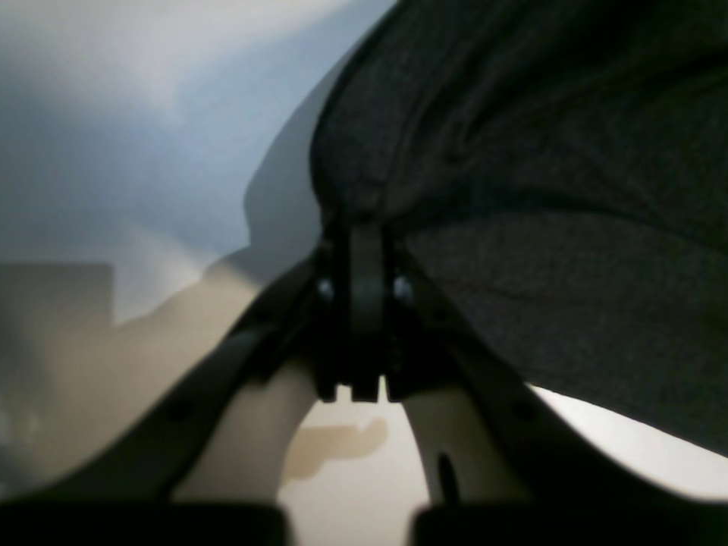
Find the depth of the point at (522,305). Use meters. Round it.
0.16 m
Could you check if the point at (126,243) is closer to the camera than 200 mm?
yes
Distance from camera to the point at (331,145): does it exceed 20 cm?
no
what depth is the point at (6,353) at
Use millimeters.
133 mm
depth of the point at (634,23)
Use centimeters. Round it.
16 cm
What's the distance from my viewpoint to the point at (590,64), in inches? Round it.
6 in
